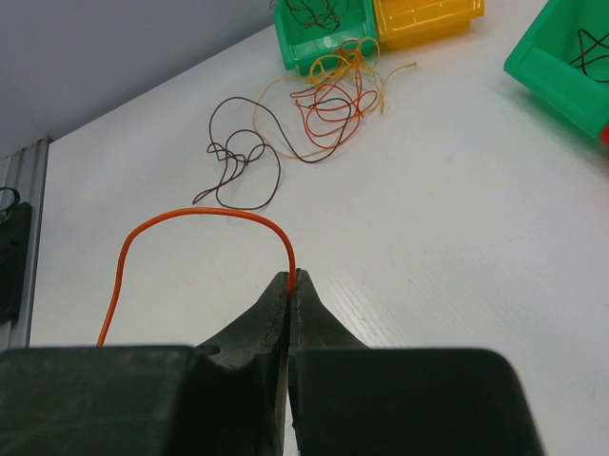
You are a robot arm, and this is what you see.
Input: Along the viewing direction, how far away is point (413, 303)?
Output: ~26.0cm
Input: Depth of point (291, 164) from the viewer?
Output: ~39.4cm
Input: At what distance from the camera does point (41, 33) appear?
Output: ~55.4cm
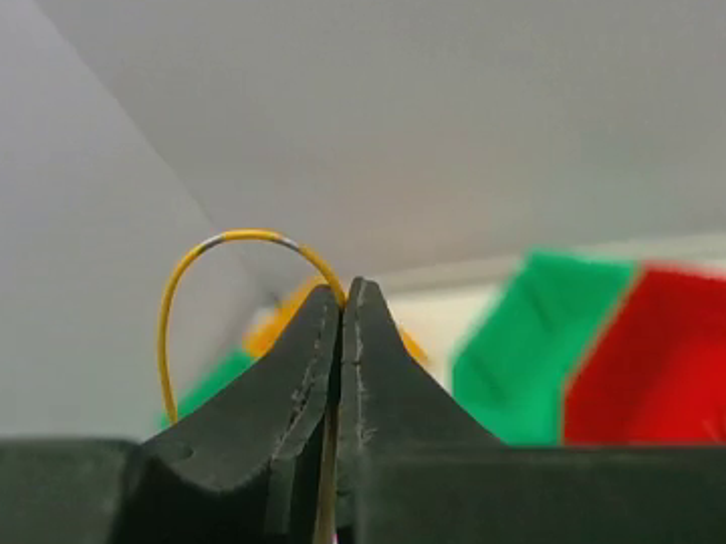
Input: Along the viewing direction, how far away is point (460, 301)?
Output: ~88.1cm
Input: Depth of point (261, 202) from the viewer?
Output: ~103.9cm
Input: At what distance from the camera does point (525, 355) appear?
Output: ~73.1cm
